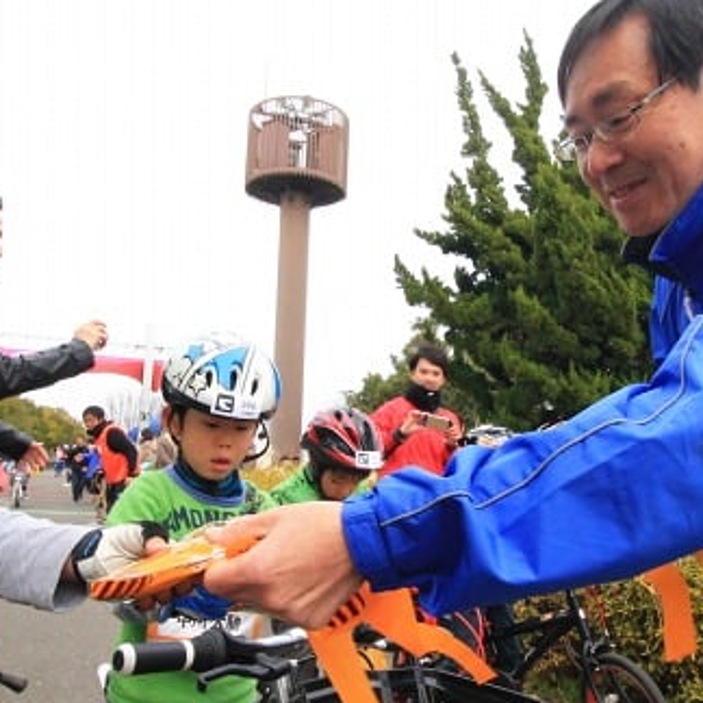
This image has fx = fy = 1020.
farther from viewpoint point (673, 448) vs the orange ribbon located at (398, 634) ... orange ribbon located at (398, 634)
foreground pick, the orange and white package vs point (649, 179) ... orange and white package
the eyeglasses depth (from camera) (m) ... 1.049
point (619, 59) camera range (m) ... 1.025
